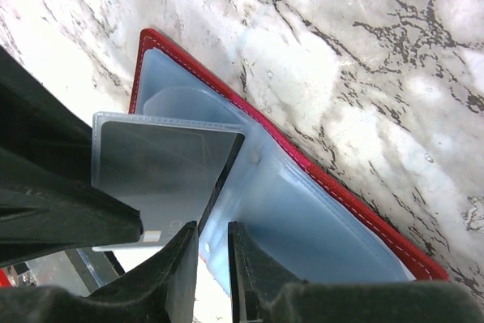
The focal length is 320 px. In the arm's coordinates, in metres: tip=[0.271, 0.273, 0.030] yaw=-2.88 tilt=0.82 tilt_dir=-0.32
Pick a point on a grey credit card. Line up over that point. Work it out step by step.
Grey credit card: at (164, 173)
Going straight down, the gripper lands at: (230, 219)
Offset right in the image ~ -0.010 m
Offset up in the image ~ 0.032 m
Image right, in the arm's axes = (cos(yaw), sin(yaw)) = (cos(-2.88), sin(-2.88)) = (-0.966, -0.259)
Image up, in the arm's axes = (-sin(yaw), cos(yaw)) = (0.259, -0.966)
Move = offset right * image right + offset up * image up = -0.010 * (-0.966, -0.259) + 0.032 * (0.259, -0.966) = (0.018, -0.028) m
New position = tip + move = (0.271, 0.273) + (0.018, -0.028) = (0.289, 0.245) m
Distance to move = sqrt(0.018**2 + (-0.028)**2) = 0.033 m
Lined up before the move (within 0.02 m)? 0.033 >= 0.02, so no
